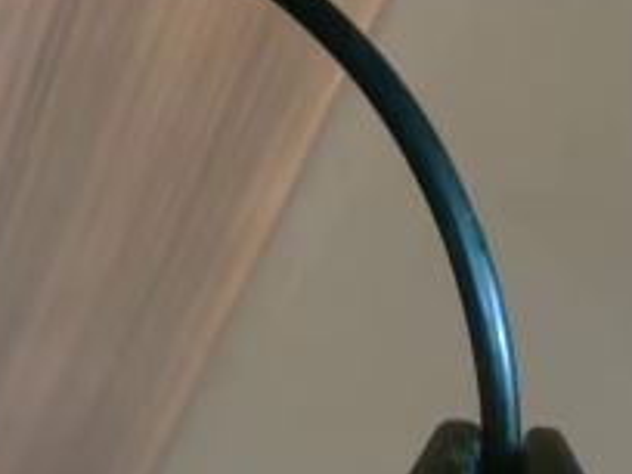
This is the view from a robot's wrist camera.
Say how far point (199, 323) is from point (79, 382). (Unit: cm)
9.6
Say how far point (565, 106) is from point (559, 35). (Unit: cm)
4.6
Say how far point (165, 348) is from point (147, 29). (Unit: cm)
27.8
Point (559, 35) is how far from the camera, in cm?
61.3
